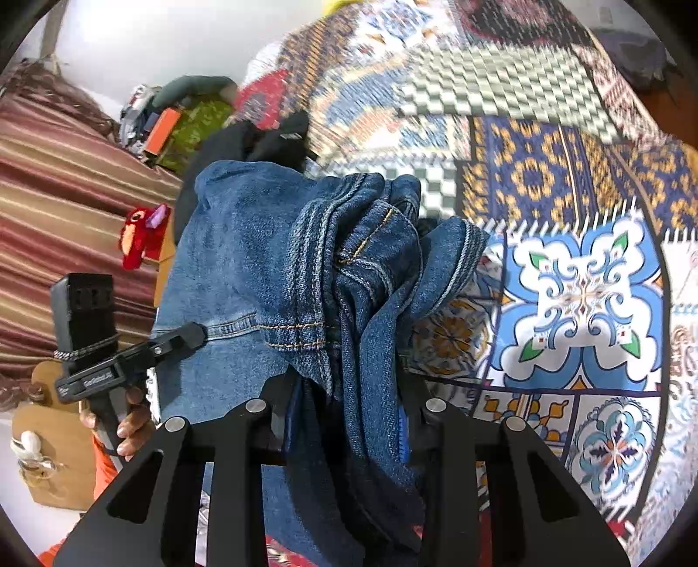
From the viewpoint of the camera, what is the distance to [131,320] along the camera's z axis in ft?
4.667

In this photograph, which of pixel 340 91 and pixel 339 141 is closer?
pixel 339 141

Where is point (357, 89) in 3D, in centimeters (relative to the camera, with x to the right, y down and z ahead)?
(2.2, -26.6, 28.6)

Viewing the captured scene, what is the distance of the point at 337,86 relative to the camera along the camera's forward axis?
33.2 cm

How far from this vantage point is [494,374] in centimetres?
15.5

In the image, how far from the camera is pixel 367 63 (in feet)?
1.048

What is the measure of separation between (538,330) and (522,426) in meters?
0.123

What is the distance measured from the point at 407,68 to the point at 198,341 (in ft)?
1.258

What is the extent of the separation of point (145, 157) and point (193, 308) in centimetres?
178.2

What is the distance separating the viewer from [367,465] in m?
0.069

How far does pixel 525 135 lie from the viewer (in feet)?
0.596

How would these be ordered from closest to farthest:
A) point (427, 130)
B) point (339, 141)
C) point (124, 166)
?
1. point (427, 130)
2. point (339, 141)
3. point (124, 166)

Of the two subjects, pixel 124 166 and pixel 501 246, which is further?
pixel 124 166

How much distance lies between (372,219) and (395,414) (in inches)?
2.65

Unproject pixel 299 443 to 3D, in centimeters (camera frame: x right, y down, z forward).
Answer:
(-1.3, 4.6, 7.0)

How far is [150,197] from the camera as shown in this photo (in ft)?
4.541

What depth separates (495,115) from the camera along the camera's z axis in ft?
0.637

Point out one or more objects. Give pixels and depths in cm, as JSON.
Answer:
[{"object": "jeans", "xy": [358, 279], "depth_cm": 8.8}]
